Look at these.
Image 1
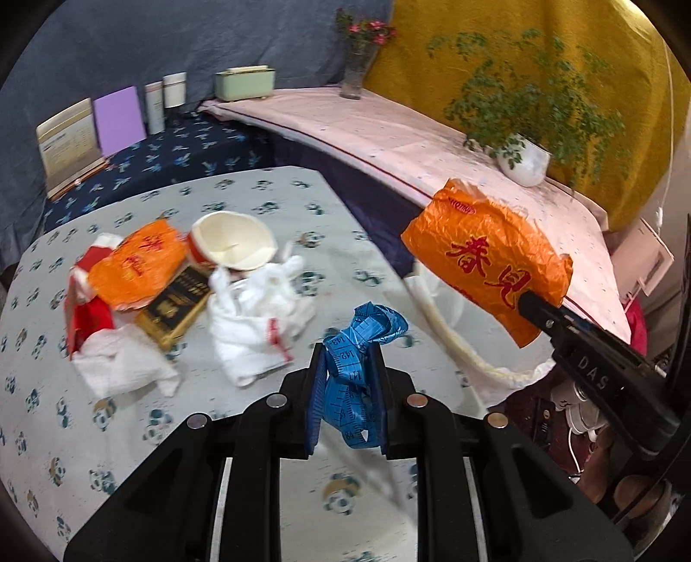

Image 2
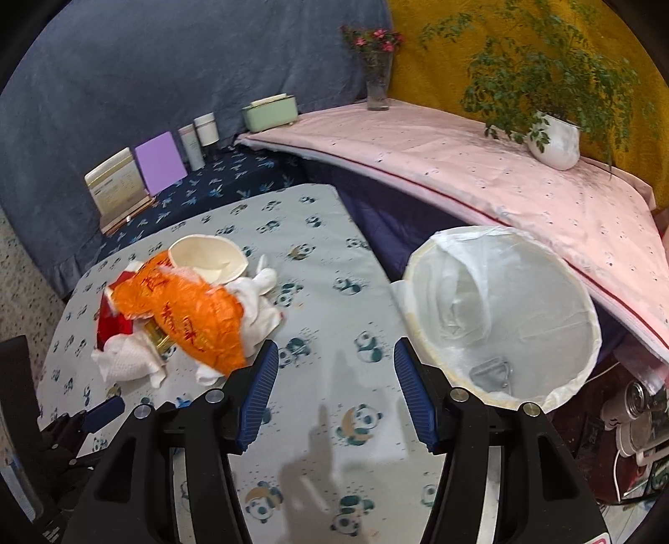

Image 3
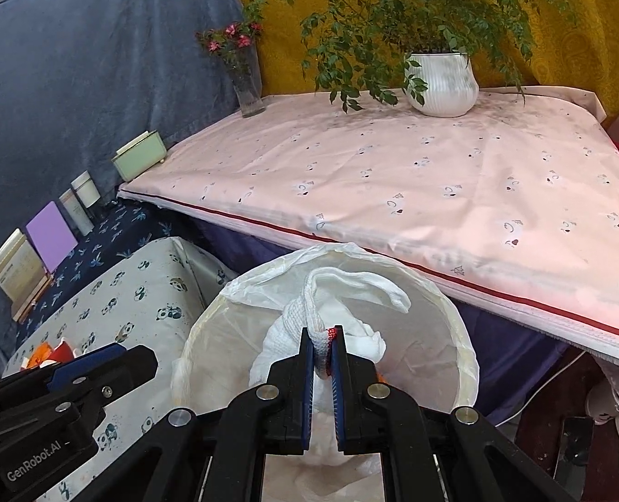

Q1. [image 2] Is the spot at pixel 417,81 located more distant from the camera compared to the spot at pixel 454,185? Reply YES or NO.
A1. YES

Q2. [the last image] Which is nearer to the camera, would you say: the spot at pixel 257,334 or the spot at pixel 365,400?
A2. the spot at pixel 365,400

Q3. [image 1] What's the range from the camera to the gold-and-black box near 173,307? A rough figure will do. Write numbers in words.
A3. nine inches

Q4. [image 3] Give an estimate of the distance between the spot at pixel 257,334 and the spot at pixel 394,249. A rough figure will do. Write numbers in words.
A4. seven inches

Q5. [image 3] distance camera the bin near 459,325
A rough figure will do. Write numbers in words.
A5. seven inches

